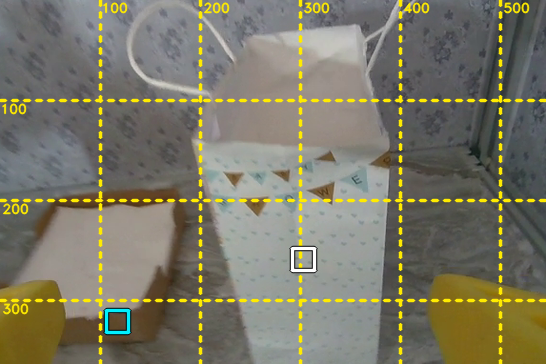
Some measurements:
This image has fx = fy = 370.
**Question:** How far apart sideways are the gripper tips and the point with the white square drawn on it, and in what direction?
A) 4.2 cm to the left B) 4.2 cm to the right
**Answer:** B

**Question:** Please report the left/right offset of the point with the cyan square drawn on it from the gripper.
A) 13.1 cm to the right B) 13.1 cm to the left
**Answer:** B

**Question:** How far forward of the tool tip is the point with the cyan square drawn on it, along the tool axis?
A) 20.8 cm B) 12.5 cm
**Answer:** A

